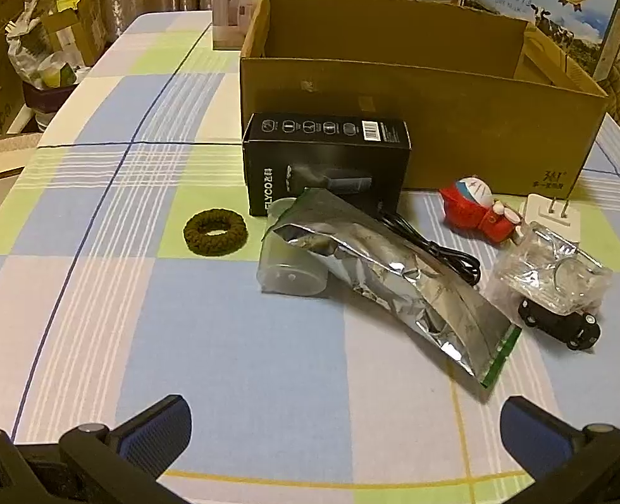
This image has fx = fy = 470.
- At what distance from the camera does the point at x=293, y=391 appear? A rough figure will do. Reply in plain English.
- 11 inches or so.
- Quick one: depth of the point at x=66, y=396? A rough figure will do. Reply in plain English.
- I'd say 11 inches.
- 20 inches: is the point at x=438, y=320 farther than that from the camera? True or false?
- false
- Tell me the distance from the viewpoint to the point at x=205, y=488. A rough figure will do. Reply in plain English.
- Depth: 9 inches.
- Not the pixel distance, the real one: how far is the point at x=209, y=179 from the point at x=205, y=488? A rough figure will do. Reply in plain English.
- Around 11 inches, point to point.
